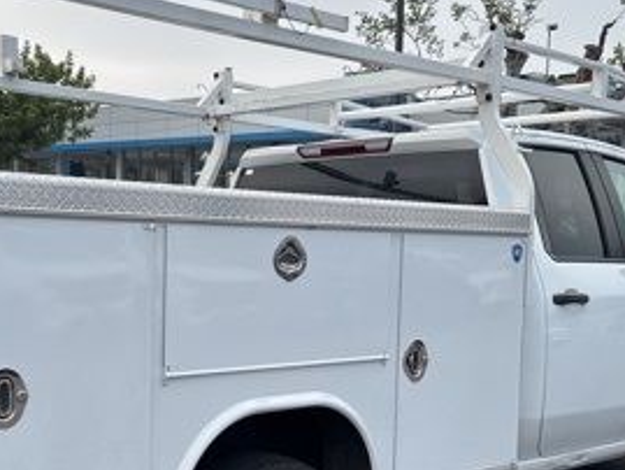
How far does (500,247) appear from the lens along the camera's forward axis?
15.5 feet

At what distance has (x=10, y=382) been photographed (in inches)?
120

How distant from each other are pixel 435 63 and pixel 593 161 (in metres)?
1.30

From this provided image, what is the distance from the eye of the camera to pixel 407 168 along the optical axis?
5529 mm

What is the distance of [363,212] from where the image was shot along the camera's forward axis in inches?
160

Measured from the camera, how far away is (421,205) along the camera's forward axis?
431cm

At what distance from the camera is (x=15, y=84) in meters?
5.27

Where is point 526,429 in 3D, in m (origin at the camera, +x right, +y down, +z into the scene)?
(0.91, 0.83, 4.99)

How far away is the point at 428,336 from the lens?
14.4ft

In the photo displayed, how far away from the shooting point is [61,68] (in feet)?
106

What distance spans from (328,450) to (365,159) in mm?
1883

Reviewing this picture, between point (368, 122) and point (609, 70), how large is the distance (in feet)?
6.70

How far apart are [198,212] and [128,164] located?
25.4 metres

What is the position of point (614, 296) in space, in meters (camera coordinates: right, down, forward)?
(1.39, 0.29, 5.49)

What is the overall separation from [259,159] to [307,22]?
75.9 inches

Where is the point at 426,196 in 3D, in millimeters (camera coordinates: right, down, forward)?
(521, -173, 5447)

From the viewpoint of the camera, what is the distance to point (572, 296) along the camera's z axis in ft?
17.0
